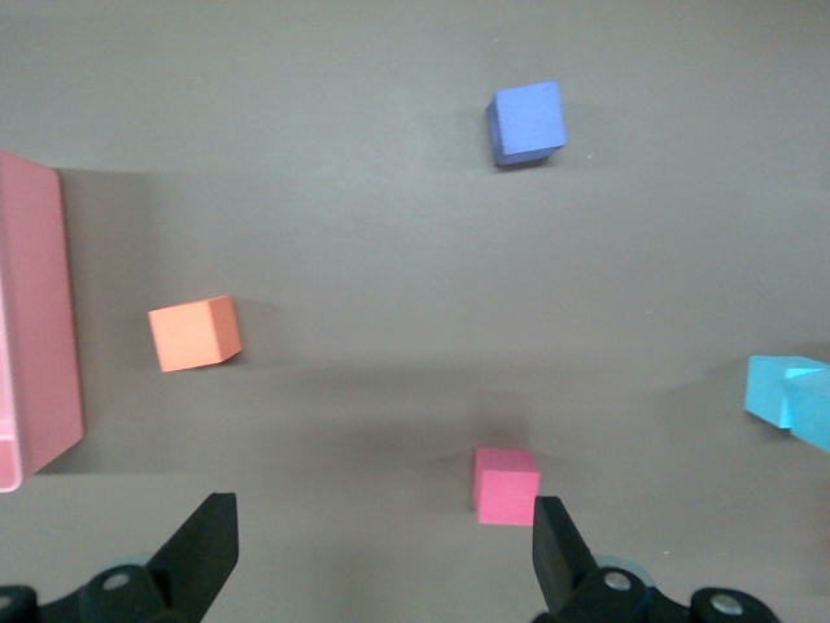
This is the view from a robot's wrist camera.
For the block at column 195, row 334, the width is 0.080 m.
